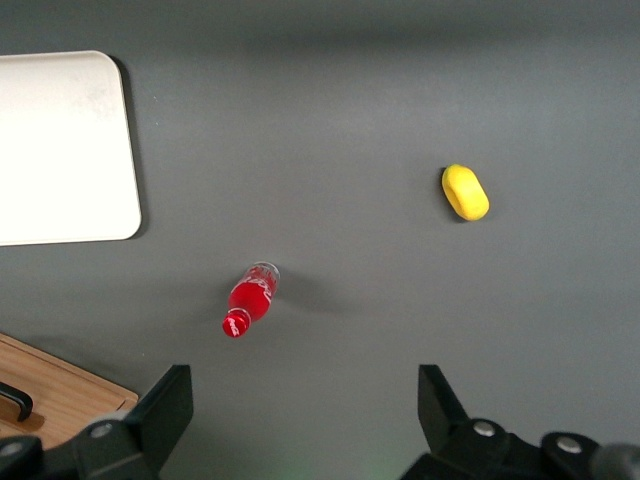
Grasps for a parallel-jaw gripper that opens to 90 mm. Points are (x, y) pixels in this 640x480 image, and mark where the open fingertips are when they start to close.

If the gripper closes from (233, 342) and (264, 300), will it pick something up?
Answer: Yes

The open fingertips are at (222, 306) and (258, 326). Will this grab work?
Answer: Yes

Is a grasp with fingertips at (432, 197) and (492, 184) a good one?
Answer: Yes

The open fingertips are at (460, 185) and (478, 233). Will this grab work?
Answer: No

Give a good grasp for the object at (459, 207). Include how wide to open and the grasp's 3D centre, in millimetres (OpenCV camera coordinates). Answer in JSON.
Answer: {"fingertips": [[442, 202], [481, 182]], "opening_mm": 62, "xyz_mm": [197, -68, 552]}

